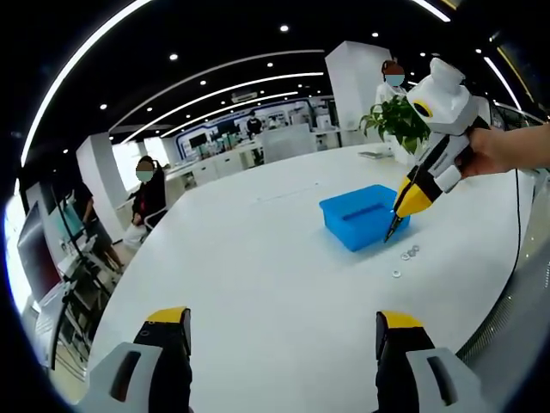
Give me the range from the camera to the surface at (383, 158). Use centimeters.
Roughly 74.8 cm.

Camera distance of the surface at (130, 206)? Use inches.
The camera is 69.6 in from the surface at (130, 206).

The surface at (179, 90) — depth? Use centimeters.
Depth: 277.1 cm.

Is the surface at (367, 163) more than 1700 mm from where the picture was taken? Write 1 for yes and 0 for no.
0

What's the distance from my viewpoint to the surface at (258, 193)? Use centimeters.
About 65.1 cm from the camera.

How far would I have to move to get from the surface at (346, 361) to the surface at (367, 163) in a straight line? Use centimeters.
77.6 cm

